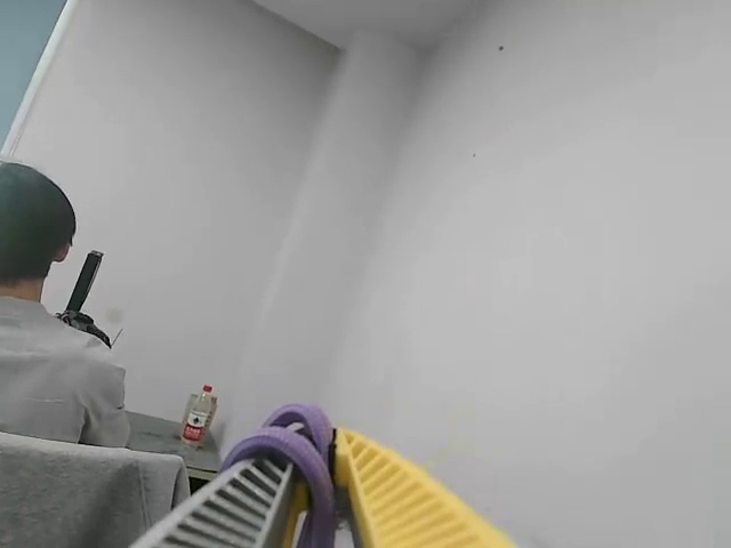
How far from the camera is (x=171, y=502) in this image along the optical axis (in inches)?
25.56

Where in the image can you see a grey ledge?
[154, 434]

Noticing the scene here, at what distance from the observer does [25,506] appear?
576 mm

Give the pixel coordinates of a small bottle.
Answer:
(200, 414)
